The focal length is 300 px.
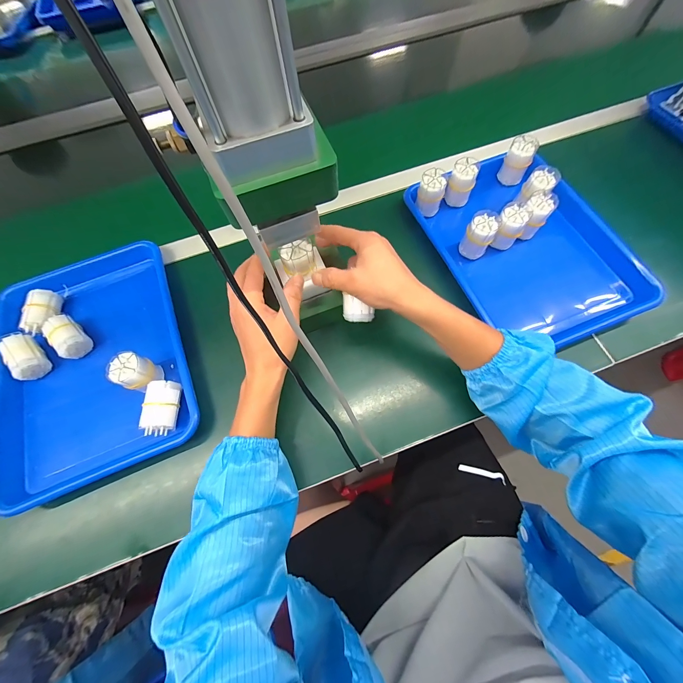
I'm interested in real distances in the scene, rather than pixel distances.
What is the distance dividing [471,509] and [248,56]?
57.9 cm

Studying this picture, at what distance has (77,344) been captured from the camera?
411mm

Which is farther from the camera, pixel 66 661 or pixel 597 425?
pixel 66 661

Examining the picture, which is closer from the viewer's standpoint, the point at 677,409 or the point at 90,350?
the point at 90,350

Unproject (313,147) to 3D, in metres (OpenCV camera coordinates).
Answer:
(-0.021, -0.144, 0.220)

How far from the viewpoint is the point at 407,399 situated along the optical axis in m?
0.393

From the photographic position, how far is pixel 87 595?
1.675ft

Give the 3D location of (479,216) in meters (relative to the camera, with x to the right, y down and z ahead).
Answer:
(0.193, -0.175, 0.415)

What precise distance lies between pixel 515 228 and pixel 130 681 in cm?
102.2

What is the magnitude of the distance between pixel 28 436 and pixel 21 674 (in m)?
0.363

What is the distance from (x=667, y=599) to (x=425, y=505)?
332 mm

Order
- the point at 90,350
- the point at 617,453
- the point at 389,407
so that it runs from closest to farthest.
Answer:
the point at 617,453 < the point at 389,407 < the point at 90,350

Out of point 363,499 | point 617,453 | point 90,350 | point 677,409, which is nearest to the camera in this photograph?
point 617,453

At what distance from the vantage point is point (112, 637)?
547 mm

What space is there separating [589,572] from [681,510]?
4.92 inches

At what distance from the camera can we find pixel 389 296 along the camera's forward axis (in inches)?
12.44

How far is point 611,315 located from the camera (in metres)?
0.418

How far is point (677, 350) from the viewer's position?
1.116 m

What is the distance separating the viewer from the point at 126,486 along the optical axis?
363 millimetres

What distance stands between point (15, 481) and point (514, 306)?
0.709m

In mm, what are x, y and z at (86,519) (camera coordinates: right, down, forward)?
(-306, 213, 357)

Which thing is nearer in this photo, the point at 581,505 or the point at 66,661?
the point at 581,505

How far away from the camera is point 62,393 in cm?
43.9
